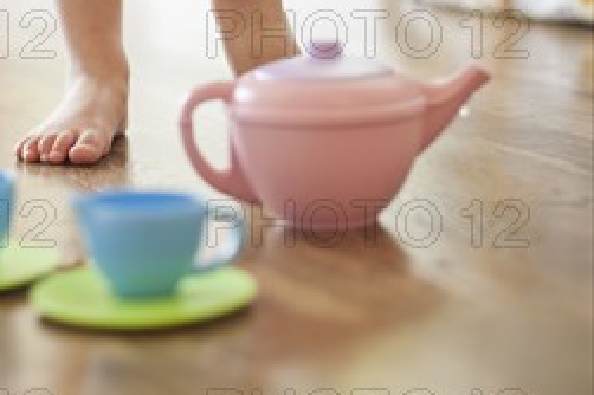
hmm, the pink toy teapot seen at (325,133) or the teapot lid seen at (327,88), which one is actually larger pink toy teapot
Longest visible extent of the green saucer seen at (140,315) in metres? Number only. 0.12
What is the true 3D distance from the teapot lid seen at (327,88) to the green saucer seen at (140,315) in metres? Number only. 0.24
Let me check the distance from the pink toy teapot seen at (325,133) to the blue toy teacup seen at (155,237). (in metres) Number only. 0.20
